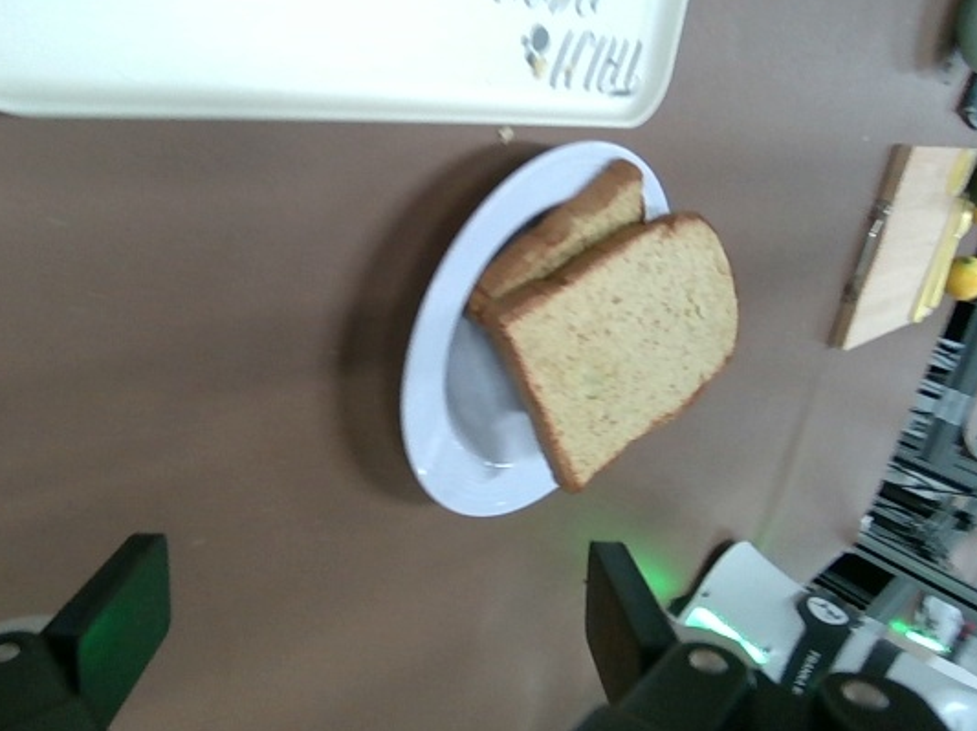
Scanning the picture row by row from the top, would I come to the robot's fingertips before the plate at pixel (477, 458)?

no

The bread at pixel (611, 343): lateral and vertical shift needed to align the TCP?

0.107 metres right, 0.027 metres up

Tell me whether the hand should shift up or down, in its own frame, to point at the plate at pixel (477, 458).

down

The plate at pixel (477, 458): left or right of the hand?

right

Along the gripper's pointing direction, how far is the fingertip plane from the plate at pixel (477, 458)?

about 0.231 metres

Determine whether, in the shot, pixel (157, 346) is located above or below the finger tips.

above

